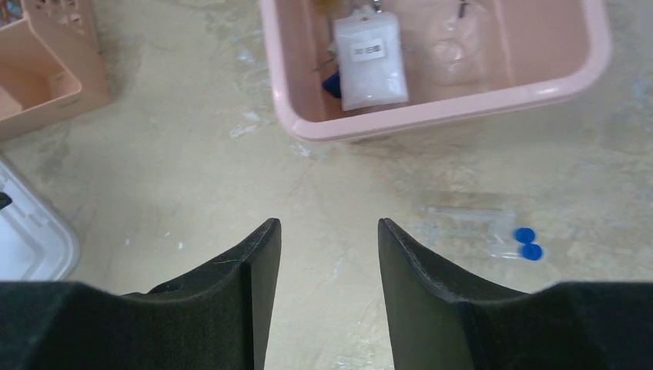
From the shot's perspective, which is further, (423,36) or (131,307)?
(423,36)

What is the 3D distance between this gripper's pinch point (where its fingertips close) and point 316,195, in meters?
0.222

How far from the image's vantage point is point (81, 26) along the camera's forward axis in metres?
0.405

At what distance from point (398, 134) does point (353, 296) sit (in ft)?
0.593

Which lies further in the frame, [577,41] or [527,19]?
[527,19]

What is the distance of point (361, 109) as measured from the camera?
12.60 inches

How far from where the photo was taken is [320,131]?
0.735ft

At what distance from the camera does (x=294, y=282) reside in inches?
14.57

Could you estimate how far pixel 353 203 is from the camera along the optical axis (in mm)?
364

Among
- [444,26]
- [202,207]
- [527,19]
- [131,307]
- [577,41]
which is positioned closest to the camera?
[131,307]

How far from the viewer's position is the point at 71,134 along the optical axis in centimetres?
42.4

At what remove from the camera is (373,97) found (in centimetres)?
30.4

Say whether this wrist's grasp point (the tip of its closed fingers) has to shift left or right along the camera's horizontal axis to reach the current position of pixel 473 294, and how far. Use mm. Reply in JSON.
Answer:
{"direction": "right", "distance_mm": 30}

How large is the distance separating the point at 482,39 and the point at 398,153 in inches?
5.80

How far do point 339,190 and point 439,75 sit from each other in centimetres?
16.2

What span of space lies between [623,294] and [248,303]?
0.261 ft

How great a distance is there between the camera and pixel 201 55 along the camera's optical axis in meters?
0.401

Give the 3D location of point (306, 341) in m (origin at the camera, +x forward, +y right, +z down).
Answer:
(0.365, -0.029, 0.165)

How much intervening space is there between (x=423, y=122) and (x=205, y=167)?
0.273 metres

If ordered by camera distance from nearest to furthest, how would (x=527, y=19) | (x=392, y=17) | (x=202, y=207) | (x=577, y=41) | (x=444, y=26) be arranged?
1. (x=577, y=41)
2. (x=527, y=19)
3. (x=392, y=17)
4. (x=444, y=26)
5. (x=202, y=207)

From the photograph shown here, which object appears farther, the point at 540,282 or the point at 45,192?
the point at 45,192

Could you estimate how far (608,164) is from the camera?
32.7cm

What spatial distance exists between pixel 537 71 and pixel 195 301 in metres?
0.306

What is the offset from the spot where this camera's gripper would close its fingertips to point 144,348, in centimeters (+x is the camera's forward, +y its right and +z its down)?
(-10.2, -2.5, 0.7)

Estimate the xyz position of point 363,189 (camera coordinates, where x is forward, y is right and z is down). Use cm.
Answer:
(36.3, 3.3, -0.2)

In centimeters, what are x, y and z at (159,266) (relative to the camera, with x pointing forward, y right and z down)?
(39.6, -20.6, 9.0)

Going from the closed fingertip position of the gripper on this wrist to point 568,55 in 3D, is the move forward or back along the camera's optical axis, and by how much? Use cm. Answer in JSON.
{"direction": "forward", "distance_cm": 7.2}
